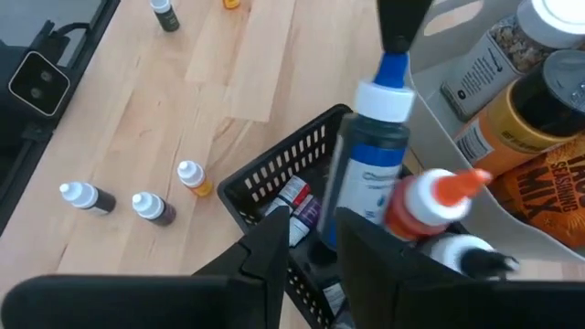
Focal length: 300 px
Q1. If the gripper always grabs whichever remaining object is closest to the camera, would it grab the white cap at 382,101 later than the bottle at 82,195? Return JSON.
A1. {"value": "no"}

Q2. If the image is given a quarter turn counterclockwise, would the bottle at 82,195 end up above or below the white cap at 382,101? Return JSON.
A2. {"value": "below"}

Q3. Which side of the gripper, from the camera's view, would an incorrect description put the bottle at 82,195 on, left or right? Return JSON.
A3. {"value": "right"}

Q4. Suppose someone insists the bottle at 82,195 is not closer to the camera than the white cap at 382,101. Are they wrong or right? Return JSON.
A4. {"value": "right"}

